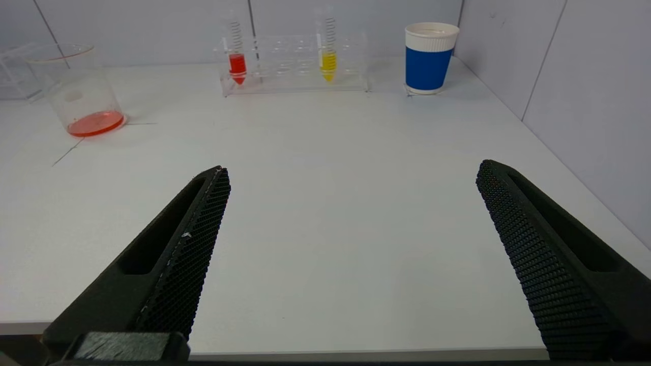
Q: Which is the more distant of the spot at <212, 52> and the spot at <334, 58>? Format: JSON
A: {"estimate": "spot at <212, 52>"}
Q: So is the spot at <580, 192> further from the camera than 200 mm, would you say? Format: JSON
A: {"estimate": true}
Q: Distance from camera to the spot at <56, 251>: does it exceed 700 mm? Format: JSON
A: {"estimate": false}
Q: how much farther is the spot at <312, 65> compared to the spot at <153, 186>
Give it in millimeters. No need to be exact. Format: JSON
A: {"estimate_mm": 259}
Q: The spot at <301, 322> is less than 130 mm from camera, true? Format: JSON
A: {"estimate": false}
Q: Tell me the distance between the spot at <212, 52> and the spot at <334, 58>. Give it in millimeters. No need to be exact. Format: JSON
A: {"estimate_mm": 299}
